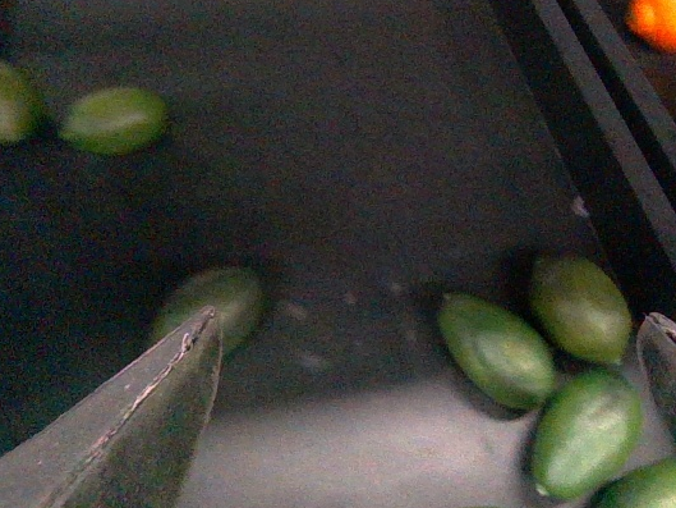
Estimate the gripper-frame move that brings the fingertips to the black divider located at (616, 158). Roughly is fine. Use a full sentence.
Measured from the fingertips in the end effector's frame, the black divider located at (616, 158) lies 18 cm right, 10 cm down and 30 cm forward.
